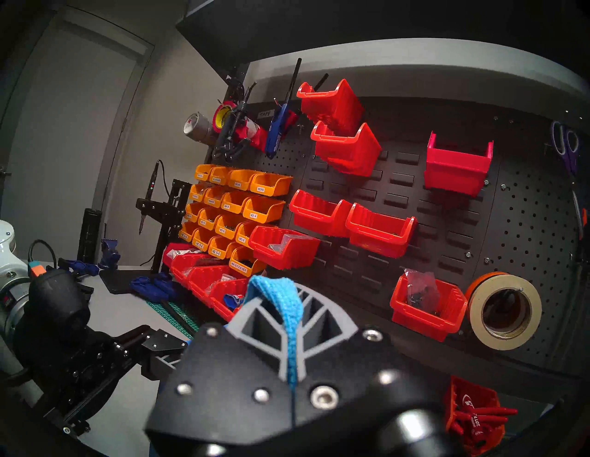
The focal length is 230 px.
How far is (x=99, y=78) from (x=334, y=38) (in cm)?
207.1

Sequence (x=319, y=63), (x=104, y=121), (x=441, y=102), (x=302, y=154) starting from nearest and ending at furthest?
(x=441, y=102)
(x=302, y=154)
(x=319, y=63)
(x=104, y=121)

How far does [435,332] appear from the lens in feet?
0.997

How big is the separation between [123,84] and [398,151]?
2.352 meters

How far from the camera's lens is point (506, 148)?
380mm

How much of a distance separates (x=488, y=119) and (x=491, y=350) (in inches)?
18.89

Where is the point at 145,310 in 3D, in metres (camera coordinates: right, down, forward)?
(-0.401, 0.231, 0.571)

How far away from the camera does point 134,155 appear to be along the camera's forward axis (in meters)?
1.669

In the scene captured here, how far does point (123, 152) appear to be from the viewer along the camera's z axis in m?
1.830

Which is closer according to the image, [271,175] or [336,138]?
[336,138]

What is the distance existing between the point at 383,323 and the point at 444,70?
71.9cm

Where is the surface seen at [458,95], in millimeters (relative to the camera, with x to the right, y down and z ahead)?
(463, -364, 528)

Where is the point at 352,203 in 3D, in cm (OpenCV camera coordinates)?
(15.3, -5.9, 55.4)

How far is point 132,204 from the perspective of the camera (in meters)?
1.594

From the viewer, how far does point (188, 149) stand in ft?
4.013

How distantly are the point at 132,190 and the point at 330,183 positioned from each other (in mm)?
1697

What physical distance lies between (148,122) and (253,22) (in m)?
1.422

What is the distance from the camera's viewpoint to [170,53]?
1.585 m

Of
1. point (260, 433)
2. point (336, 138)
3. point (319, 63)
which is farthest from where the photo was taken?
point (319, 63)

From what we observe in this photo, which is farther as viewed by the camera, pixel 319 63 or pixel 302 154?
pixel 319 63

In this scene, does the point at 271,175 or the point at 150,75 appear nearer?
the point at 271,175

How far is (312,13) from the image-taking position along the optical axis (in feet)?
1.669

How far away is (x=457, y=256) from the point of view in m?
0.418
